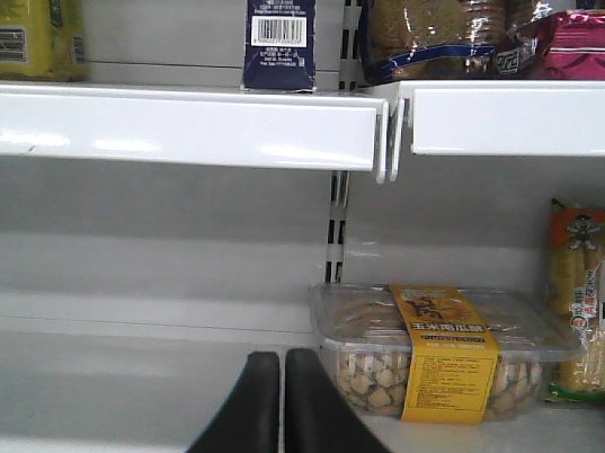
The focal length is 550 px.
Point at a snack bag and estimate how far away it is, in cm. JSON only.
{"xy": [593, 292], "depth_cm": 55.6}
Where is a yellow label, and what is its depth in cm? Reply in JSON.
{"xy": [455, 352], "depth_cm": 48.0}
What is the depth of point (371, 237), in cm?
62.5
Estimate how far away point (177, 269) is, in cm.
65.1
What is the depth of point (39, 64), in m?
0.471
